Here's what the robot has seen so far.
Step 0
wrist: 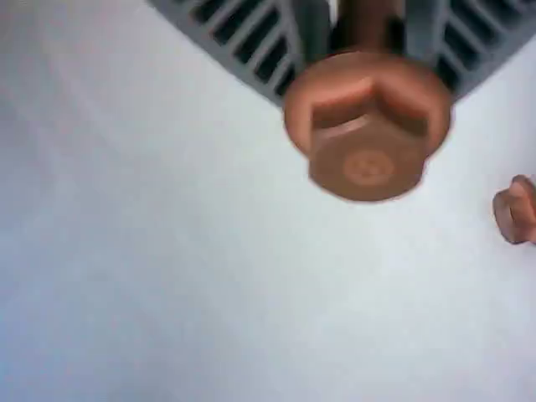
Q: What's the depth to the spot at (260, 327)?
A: 23.9 centimeters
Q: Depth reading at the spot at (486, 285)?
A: 24.0 centimeters
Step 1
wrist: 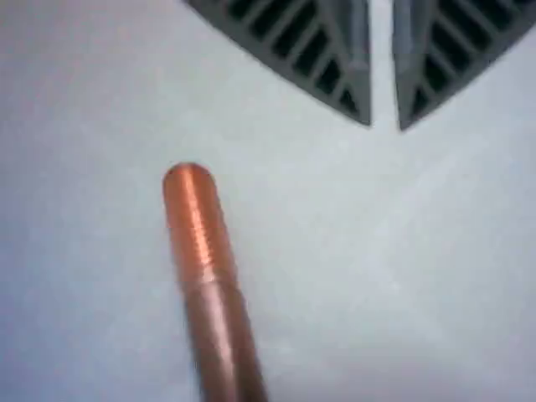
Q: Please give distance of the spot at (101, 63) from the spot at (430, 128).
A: 12.7 centimeters
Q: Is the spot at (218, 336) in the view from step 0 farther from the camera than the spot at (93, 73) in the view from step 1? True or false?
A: true
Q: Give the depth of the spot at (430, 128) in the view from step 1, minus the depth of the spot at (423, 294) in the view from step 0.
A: -9.9 centimeters
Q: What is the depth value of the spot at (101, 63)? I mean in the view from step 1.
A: 14.8 centimeters
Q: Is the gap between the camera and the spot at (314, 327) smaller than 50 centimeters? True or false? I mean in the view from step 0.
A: true
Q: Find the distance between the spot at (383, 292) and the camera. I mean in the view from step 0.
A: 23.8 centimeters
